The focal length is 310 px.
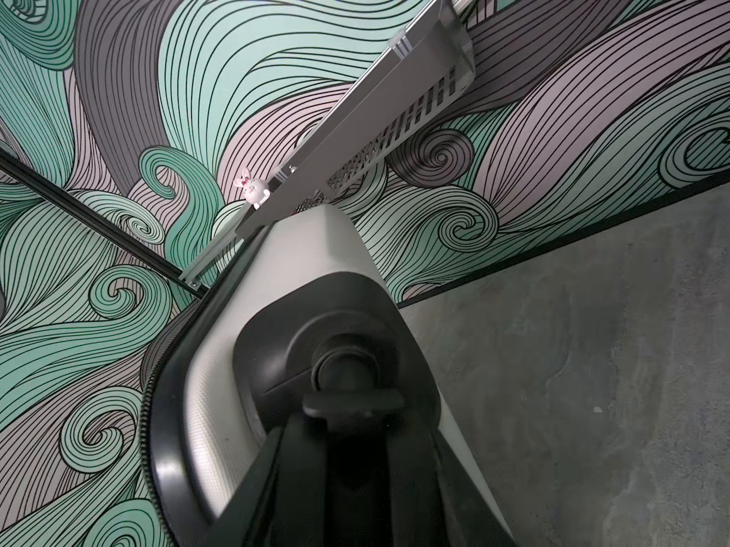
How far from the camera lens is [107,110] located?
1.724 ft

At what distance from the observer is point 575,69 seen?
1.282 feet

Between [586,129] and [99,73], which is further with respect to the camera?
[99,73]

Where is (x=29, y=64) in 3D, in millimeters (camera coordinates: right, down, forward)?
(-574, -333, 491)

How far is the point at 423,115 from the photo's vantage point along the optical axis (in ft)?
1.056

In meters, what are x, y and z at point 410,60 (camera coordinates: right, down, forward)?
(0.040, -0.177, 0.275)

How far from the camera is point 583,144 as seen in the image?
44.7 centimetres

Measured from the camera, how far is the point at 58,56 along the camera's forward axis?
0.474m

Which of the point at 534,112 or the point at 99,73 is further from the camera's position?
the point at 99,73

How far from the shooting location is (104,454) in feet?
2.124

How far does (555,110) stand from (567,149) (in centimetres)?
5.9

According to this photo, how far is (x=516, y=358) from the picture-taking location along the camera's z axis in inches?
18.24

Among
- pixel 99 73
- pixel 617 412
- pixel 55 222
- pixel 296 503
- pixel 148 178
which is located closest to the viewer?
pixel 296 503

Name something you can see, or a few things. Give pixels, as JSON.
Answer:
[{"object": "black wheel", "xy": [352, 404]}]

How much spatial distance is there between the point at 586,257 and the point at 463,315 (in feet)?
0.665

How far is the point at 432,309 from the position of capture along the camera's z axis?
637mm

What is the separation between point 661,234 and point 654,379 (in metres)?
0.197

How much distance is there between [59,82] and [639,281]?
947 mm
